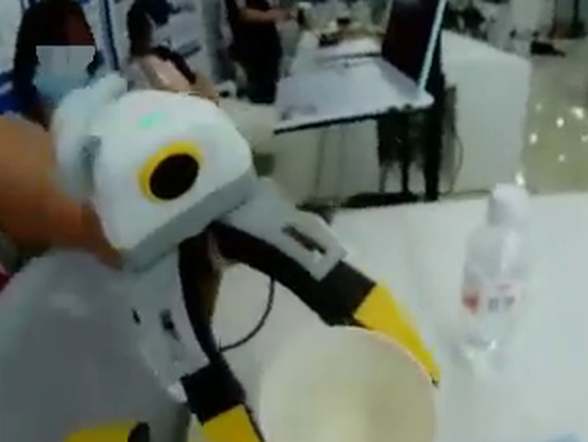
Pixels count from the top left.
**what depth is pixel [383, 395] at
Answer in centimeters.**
14.3 centimeters.

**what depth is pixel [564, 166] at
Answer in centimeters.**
238.5 centimeters.

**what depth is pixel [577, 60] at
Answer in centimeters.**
393.4 centimeters.

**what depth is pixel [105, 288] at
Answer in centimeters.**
34.8 centimeters.

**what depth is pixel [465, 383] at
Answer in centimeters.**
33.1 centimeters.

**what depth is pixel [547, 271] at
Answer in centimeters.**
43.7 centimeters.

